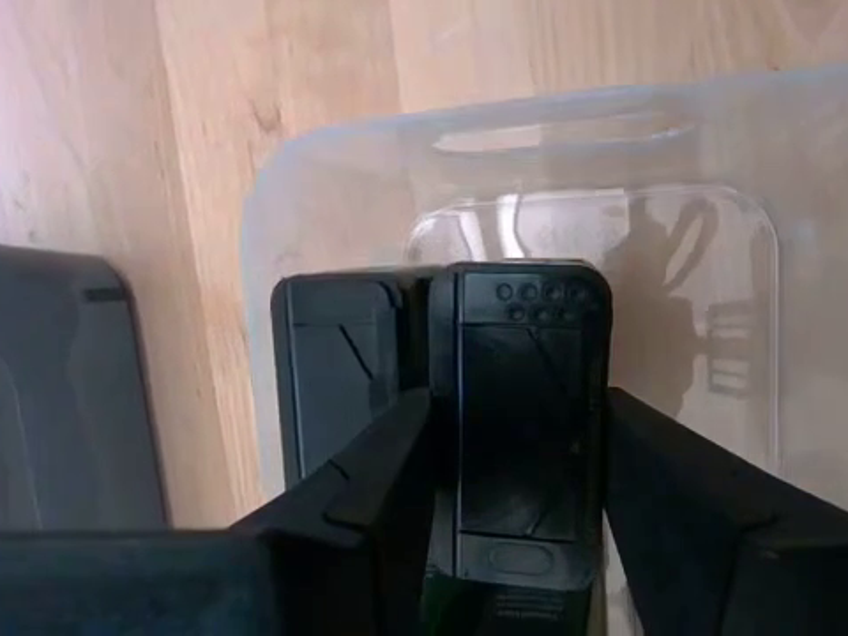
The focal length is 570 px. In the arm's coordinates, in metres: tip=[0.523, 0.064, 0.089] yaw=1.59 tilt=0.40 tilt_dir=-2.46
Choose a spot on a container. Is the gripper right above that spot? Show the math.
Container: pixel (755, 193)
Where the gripper would land: (511, 423)
Error right in the image ≈ 0.061 m
Error up in the image ≈ 0.055 m
Image right, in the arm's axes = (cos(yaw), sin(yaw)) = (cos(1.59), sin(1.59)) = (-0.019, 1.000)
Image up, in the arm's axes = (-sin(yaw), cos(yaw)) = (-1.000, -0.019)
Move = error right × image right + error up × image up = 0.061 × (-0.019, 1.000) + 0.055 × (-1.000, -0.019) = (-0.056, 0.060) m
Goal = tip + move = (0.523, 0.064) + (-0.056, 0.060) = (0.467, 0.124) m
Length of the move = √((-0.056)² + 0.060²) = 0.082 m
Lined up (within 0.02 m)? 0.082 ≥ 0.02, so no
